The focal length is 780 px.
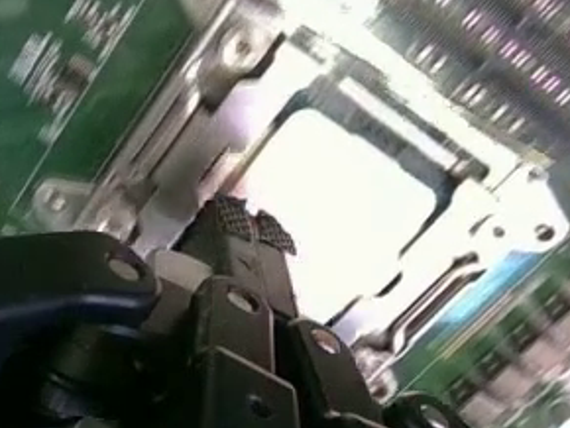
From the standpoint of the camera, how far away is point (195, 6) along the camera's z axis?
0.500 ft

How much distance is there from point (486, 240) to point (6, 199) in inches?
4.14

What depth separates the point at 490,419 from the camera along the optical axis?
0.204 metres

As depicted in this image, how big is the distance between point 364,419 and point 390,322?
7.9cm

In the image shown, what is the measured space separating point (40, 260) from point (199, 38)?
0.221 ft

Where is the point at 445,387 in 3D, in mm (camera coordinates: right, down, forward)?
(40, 45, 202)

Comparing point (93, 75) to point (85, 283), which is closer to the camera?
point (85, 283)

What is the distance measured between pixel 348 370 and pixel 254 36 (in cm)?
6.7

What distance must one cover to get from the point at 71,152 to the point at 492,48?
8.7cm

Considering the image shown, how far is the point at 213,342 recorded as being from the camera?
103 mm

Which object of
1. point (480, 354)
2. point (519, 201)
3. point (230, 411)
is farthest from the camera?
point (480, 354)

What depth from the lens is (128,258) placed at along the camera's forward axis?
0.375 ft

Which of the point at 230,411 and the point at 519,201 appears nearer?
the point at 230,411

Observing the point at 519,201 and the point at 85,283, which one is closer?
the point at 85,283

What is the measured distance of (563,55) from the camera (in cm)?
16.4

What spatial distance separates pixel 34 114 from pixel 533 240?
11.3 cm

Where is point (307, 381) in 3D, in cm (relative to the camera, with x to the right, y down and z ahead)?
(0.3, 2.4, 11.2)

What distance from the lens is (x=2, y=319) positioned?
0.087 m

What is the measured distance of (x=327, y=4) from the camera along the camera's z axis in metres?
0.154

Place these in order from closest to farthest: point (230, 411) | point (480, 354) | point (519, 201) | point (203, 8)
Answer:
point (230, 411)
point (203, 8)
point (519, 201)
point (480, 354)

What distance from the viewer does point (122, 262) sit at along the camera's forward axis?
0.371ft

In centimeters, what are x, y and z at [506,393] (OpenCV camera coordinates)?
(5.5, 4.5, 19.9)

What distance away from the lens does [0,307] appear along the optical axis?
0.087m
